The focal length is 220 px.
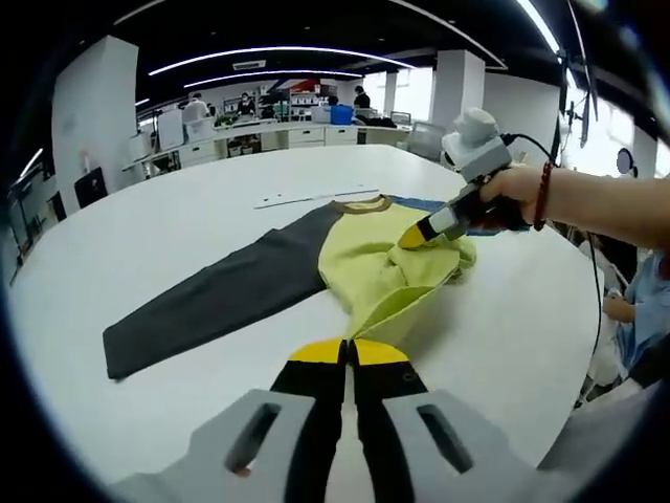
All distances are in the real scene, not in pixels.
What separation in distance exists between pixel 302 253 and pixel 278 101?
5.872m

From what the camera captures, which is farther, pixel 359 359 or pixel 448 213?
pixel 448 213

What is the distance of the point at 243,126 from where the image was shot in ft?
11.983

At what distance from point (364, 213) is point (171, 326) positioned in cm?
35.1

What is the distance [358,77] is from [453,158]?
7631mm

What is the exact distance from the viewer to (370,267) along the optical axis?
0.272m

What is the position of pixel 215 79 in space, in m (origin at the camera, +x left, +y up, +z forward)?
(3.538, 4.558, 3.908)

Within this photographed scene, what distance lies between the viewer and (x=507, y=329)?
7.70 inches

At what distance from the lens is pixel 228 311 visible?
207 millimetres

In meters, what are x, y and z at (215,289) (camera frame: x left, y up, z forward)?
(0.157, -0.052, 0.231)

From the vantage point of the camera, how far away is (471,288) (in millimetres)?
252

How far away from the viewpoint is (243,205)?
16.53 inches

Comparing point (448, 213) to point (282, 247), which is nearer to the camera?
point (448, 213)

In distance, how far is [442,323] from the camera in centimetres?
21.0

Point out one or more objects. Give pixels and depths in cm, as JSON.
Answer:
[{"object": "white table", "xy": [209, 230], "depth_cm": 34.0}]

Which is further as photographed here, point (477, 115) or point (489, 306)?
point (489, 306)

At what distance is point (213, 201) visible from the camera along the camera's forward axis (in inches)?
17.25

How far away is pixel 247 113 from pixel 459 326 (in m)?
5.800
